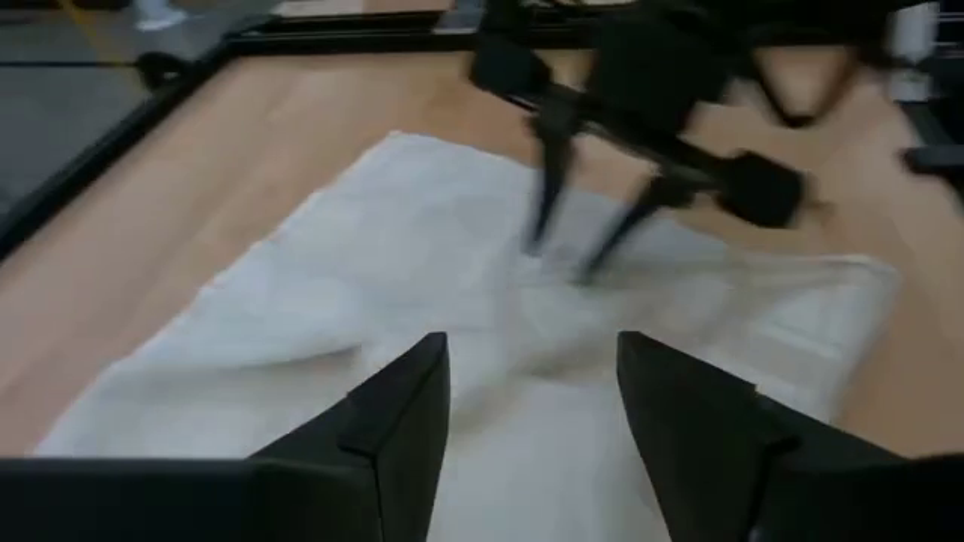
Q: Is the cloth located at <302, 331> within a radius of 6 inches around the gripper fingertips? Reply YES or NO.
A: NO
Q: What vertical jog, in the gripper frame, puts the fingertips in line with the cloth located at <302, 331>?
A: 3.5 inches down
